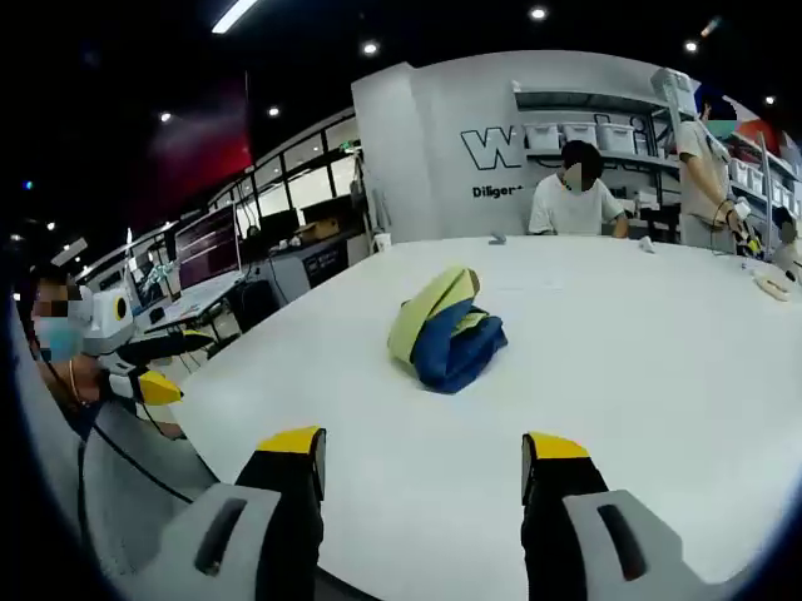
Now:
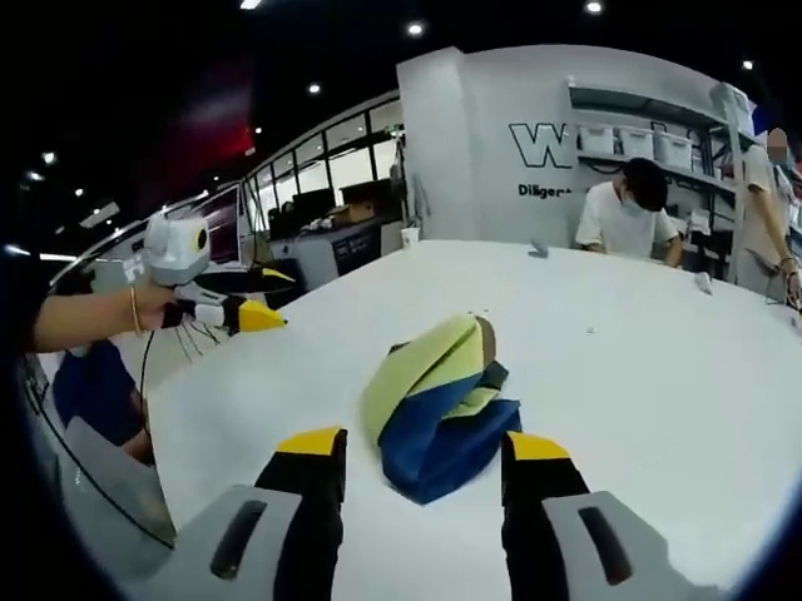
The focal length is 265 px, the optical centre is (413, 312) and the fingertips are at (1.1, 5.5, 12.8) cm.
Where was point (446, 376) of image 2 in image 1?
[452, 300]
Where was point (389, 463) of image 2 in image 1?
[422, 367]
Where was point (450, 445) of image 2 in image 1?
[462, 349]
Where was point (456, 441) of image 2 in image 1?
[466, 346]
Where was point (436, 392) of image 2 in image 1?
[447, 312]
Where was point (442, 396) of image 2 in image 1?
[450, 316]
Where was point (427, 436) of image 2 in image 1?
[445, 346]
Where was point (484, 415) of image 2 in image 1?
[480, 325]
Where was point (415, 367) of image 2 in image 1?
[428, 301]
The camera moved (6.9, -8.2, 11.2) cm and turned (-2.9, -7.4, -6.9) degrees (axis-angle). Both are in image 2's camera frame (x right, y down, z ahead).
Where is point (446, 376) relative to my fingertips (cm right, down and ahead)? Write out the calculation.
Match in image 1: (452, 300)
Lens distortion: small
With the camera's turn undone = (452, 300) rotated by (2.9, 7.4, 6.9) degrees = (490, 293)
Disparity in y = 293 − 376 = -83 px
Pixels from centre = 293 − 312 = -19 px
Depth = (focal length × move down − pixels from centre × move ahead) / disparity = (265 × (-8.2) − (-19) × 11.2) / (-83) = (-2173 − (-212.8)) / (-83) = -1960.2 / (-83) = 23.6 cm
Right of the camera = (x − centre x) × depth / focal length = (446 − 413) × 23.6 / 265 = 2.9 cm
Down from the camera = (y − centre y) × depth / focal length = (376 − 312) × 23.6 / 265 = 5.7 cm
From the fingertips = (right, down, depth) − fingertips = (2.9, 5.7, 23.6) − (1.1, 5.5, 12.8) = (1.8, 0.2, 10.8) cm
Would the fingertips close on that exact spot? no
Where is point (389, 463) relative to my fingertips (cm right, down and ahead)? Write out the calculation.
Match in image 1: (422, 367)
Lens distortion: too large to triangulate
Depth ≈ 21.5 cm
Right of the camera ≈ -2.3 cm
Down from the camera ≈ 14.0 cm
From the fingertips = (right, down, depth) − fingertips = (-2.3, 14.0, 21.5) − (1.1, 5.5, 12.8) = (-3.4, 8.5, 8.7) cm
Would the fingertips close on that exact spot? no
